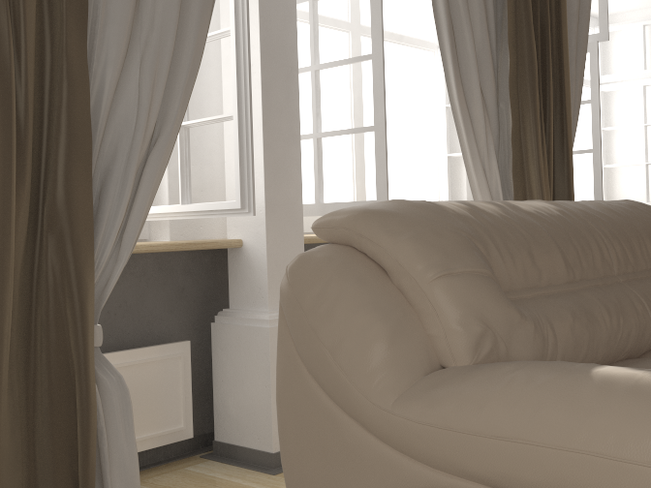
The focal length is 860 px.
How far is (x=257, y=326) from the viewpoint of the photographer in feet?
9.85

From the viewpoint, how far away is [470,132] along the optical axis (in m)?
3.40

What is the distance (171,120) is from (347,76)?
206cm

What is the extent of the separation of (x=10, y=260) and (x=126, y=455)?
590 millimetres

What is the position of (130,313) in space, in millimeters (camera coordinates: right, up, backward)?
(-691, -245, -3019)

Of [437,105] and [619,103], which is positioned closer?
[437,105]

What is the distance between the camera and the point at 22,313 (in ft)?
6.41

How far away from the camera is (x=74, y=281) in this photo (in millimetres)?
1936

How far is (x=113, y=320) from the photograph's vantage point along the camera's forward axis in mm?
2964

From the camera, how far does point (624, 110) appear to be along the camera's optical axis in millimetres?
6301

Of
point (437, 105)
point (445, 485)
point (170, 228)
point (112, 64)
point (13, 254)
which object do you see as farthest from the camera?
point (437, 105)

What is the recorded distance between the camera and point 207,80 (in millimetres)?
3307

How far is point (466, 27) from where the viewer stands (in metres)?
3.35

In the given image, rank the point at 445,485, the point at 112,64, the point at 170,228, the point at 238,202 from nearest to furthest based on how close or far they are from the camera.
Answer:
the point at 445,485 → the point at 112,64 → the point at 238,202 → the point at 170,228

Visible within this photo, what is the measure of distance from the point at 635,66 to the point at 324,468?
5.21 m

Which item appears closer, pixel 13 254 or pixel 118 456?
pixel 13 254

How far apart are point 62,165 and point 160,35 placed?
0.49 m

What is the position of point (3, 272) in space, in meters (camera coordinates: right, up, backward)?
(-0.69, -0.06, -1.81)

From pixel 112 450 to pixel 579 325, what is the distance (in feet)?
3.85

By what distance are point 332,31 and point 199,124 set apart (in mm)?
1479

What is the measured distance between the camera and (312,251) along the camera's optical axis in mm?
1999

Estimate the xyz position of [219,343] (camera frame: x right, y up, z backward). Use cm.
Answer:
(-39, -36, -313)
